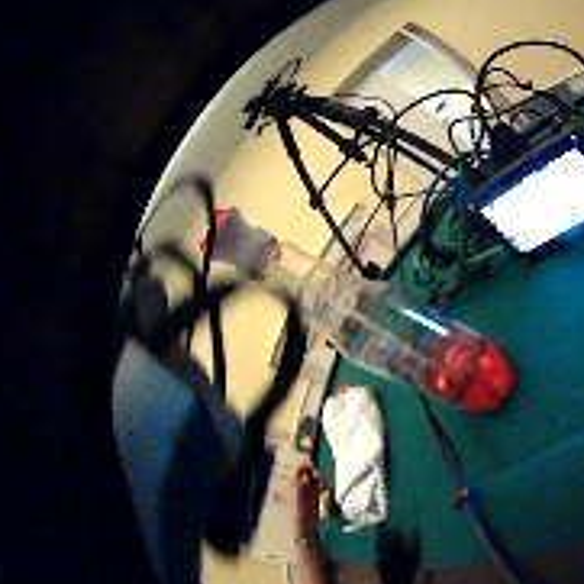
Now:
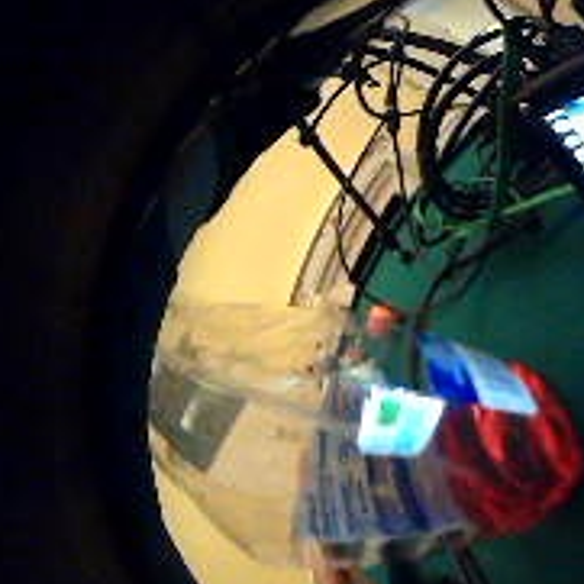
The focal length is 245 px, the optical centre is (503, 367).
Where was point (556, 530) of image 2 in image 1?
[508, 426]
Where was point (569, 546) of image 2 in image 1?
[517, 433]
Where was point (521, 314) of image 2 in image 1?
[481, 321]
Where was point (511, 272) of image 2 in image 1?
[475, 299]
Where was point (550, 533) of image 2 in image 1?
[505, 431]
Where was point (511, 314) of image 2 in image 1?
[475, 322]
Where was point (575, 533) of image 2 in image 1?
[519, 422]
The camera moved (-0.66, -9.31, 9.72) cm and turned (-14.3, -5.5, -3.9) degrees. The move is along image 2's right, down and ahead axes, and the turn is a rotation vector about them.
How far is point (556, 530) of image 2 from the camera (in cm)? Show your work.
Match in image 1: (508, 426)
Lens distortion: too large to triangulate
Depth by eye ≈ 12.0 cm
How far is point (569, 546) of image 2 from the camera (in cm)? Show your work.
Match in image 1: (517, 433)
Lens distortion: too large to triangulate
Depth by eye ≈ 11.2 cm
